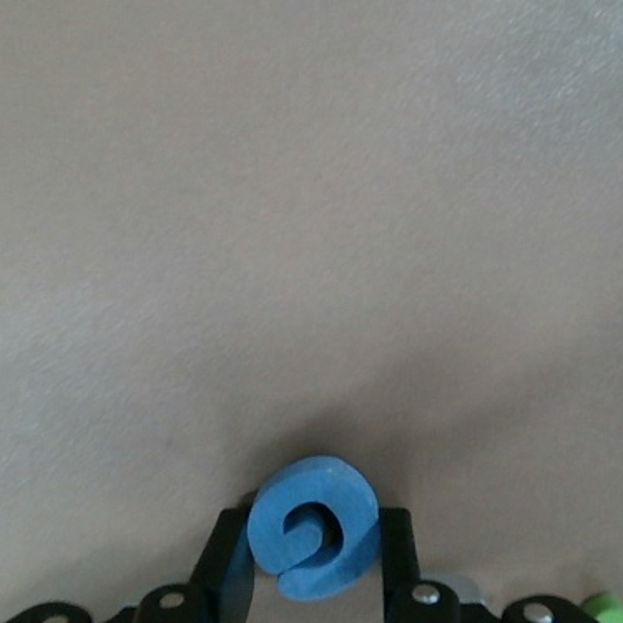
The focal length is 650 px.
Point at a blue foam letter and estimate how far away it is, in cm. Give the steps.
Pixel: (314, 525)
Opposite edges: (264, 572), (367, 481)
Span in the image = √((367 − 264)² + (572 − 481)²) = 137 px
Actual span ≈ 3.2 cm
Distance = focal length × actual span ÷ span in the image = 650 × 3.2 ÷ 137 = 15.2 cm
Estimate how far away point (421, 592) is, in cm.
11.5
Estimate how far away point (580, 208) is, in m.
0.15
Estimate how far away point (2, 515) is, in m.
0.17
